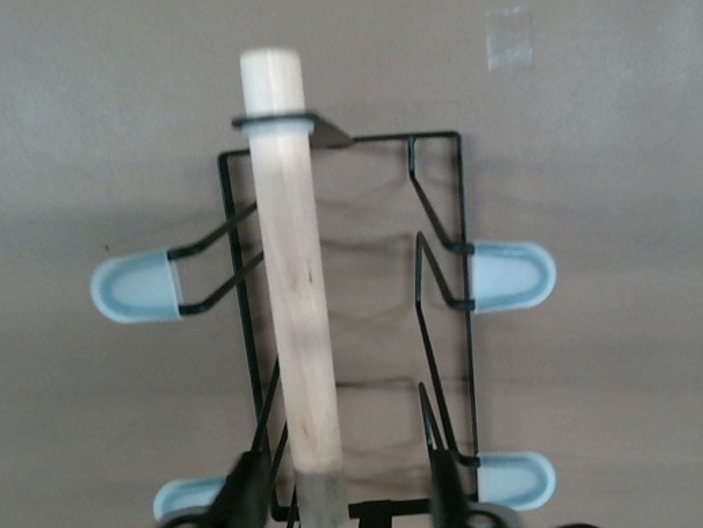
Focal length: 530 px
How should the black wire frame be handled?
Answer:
Grip a wire firmly without bending it.
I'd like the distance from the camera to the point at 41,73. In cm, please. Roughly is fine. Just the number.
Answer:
29
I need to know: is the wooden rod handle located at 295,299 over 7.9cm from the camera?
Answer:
Yes
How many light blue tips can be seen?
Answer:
There are four light blue tips.
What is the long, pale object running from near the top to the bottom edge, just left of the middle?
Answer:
It is a round wooden rod.
